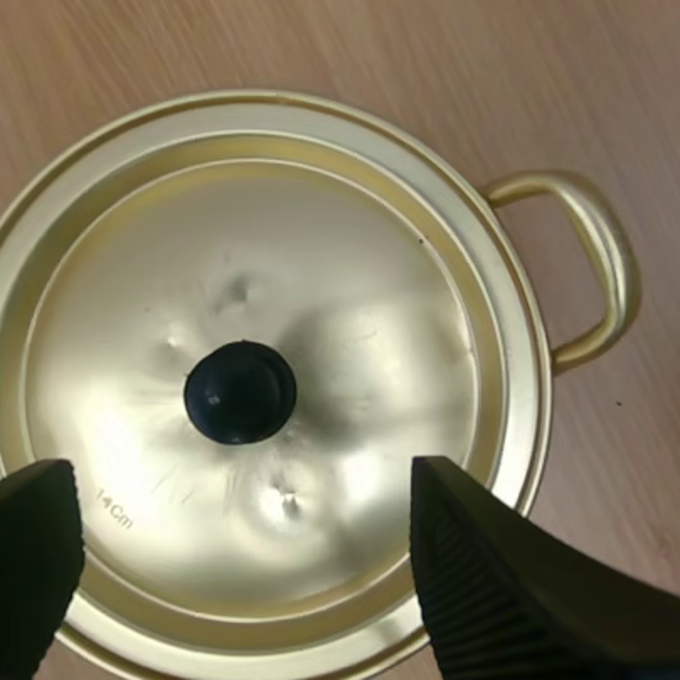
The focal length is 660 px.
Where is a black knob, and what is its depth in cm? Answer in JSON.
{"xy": [239, 391], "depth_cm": 15.9}
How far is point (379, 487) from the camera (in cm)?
18.1
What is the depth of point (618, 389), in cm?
24.6
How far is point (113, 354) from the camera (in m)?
0.189
